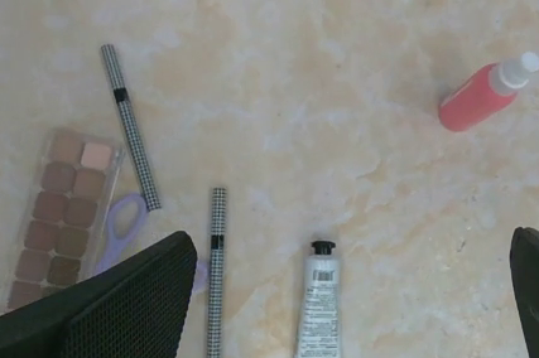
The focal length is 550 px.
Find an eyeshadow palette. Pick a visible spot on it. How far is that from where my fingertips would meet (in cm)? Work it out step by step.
Where the fingertips would meet: pixel (352, 242), depth ≈ 14.9 cm
Eyeshadow palette: pixel (81, 158), depth ≈ 39.2 cm
Forward = object depth - fingertip depth = 39.2 - 14.9 = 24.3 cm
Right of the fingertips ≈ -19.6 cm
Down from the fingertips ≈ -2.9 cm
Distance = √(forward² + right² + down²) = √(24.3² + (-19.6)² + (-2.9)²) = 31.4 cm
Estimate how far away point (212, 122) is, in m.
0.419
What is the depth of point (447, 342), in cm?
42.7
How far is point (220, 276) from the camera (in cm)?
39.6
